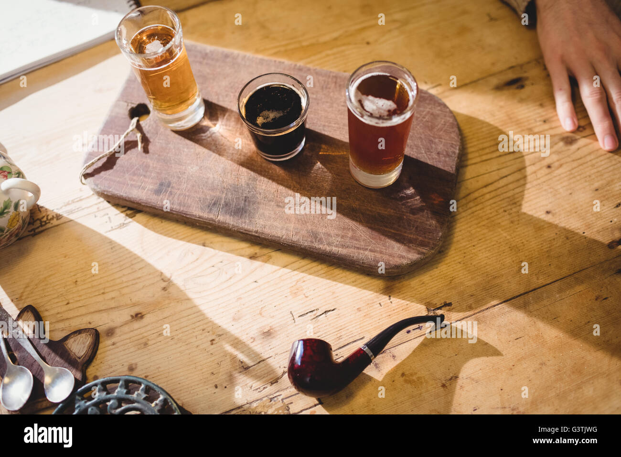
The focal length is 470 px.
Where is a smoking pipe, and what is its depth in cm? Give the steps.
Location: (335, 374)
Edge pixels: (289, 380), (443, 316)
Size in the image = sqrt((443 - 289)^2 + (380 - 316)^2) = 167 px
Actual size ≈ 13.2 cm
Depth = focal length * actual size / size in the image = 470 * 13.2 / 167 = 37.1 cm
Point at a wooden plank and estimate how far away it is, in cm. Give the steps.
Location: (264, 186)
Edge pixels: (100, 134), (447, 202)
Size in the image = sqrt((447 - 100)^2 + (202 - 134)^2) = 354 px
Actual size ≈ 33.7 cm
Depth = focal length * actual size / size in the image = 470 * 33.7 / 354 = 44.7 cm
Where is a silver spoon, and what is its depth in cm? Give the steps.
Location: (52, 375)
Edge pixels: (21, 334), (67, 396)
Size in the image = sqrt((67 - 21)^2 + (396 - 334)^2) = 77 px
Actual size ≈ 6.5 cm
Depth = focal length * actual size / size in the image = 470 * 6.5 / 77 = 39.7 cm
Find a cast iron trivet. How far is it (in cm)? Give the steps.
Location: (120, 398)
Edge pixels: (56, 408), (188, 412)
Size in the image = sqrt((188 - 56)^2 + (412 - 408)^2) = 132 px
Actual size ≈ 10.9 cm
Depth = focal length * actual size / size in the image = 470 * 10.9 / 132 = 38.8 cm
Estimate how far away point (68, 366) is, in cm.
40.5
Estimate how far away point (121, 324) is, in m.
0.42
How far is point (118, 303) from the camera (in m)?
0.43
